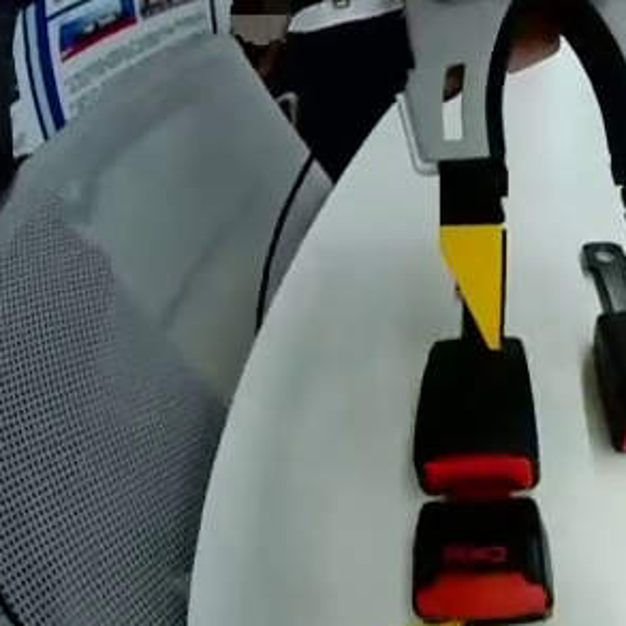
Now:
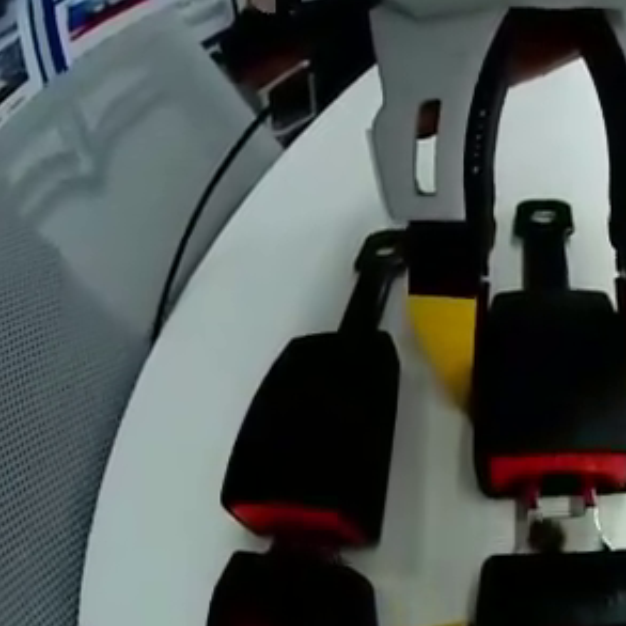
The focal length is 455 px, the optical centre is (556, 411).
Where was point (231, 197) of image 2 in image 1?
[290, 221]
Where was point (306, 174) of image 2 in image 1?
[365, 203]
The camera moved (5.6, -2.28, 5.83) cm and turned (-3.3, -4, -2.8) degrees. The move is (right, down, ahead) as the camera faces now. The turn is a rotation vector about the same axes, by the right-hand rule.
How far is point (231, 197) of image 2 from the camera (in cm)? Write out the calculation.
Match in image 1: (290, 221)
Lens distortion: too large to triangulate
Depth ≈ 25.2 cm
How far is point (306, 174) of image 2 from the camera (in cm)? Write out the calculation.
Match in image 1: (365, 203)
Lens distortion: too large to triangulate
Depth ≈ 25.8 cm
